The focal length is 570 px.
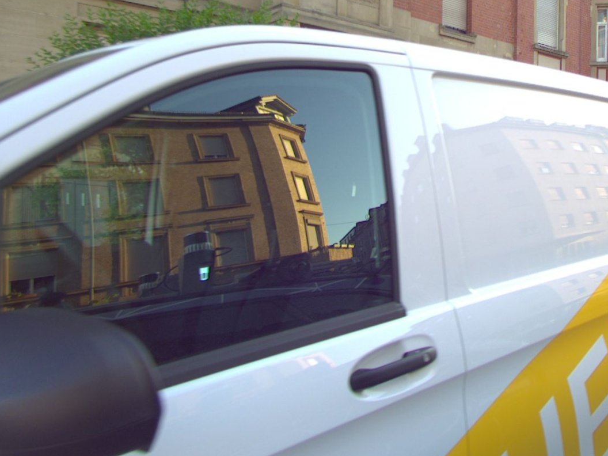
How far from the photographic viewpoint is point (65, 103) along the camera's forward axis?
3.55 feet

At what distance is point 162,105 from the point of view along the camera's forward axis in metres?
1.17

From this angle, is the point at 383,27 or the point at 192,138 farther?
the point at 383,27

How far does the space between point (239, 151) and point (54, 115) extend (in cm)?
38

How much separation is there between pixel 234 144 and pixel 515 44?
35.4 inches

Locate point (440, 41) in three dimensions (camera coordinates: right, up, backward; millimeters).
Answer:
(395, 517, -1582)

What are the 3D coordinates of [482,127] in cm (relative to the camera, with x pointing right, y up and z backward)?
(51, 28, -158)

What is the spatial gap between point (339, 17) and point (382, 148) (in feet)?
1.01

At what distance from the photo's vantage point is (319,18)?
129 cm

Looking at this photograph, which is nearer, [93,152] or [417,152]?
[93,152]

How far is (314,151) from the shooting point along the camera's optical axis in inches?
49.5

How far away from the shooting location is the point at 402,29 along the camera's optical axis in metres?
1.45

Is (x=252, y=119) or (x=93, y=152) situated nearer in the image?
(x=93, y=152)

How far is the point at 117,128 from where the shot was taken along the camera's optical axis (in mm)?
1103

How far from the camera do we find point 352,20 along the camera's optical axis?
131 centimetres

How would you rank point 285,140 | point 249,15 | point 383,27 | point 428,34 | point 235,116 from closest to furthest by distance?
point 249,15 → point 235,116 → point 285,140 → point 383,27 → point 428,34

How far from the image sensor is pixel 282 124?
1180 mm

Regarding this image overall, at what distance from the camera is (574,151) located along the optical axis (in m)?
1.74

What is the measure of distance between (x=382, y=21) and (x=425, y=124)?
0.28 m

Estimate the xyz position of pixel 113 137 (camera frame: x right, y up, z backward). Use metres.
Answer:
(-0.34, 0.16, -1.07)

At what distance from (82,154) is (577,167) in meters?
1.43

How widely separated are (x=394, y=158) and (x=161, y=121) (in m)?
0.53

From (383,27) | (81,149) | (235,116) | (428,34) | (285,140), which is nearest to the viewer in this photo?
(81,149)
